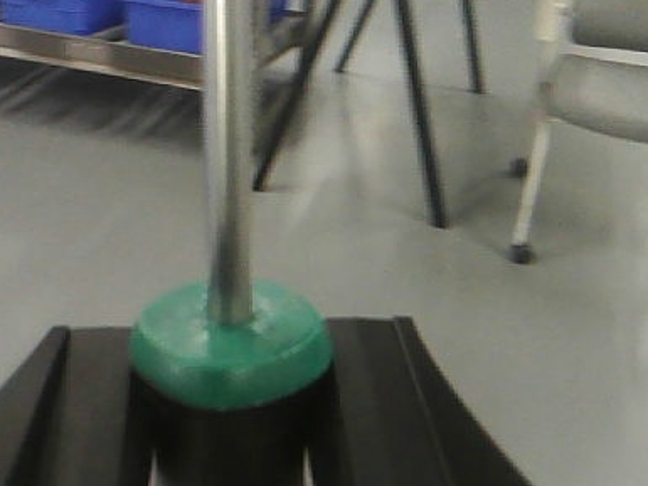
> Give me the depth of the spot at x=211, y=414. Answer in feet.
0.3 ft
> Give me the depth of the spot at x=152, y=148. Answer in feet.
8.6 ft
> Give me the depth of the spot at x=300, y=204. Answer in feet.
7.8 ft
